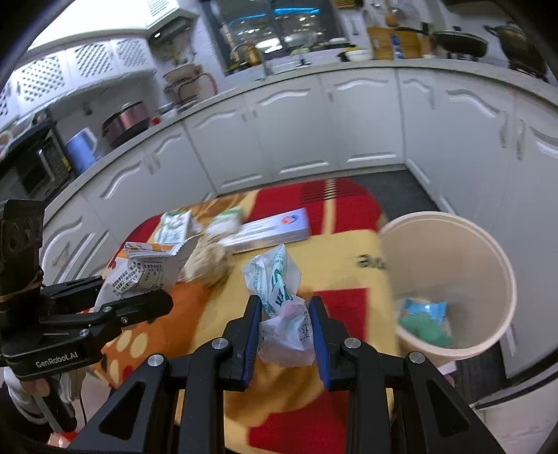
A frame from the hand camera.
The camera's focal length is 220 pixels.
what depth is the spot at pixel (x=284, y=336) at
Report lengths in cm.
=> Close to 9.4 cm.
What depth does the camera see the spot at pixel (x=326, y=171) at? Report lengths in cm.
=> The depth is 135.3 cm.
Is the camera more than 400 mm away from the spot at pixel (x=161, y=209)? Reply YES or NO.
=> YES.
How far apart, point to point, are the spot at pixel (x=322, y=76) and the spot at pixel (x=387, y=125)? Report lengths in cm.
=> I'd say 48.9 cm.
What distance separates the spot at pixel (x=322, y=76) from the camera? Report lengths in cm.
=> The depth is 90.2 cm.
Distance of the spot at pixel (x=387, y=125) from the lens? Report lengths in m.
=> Around 1.045 m.
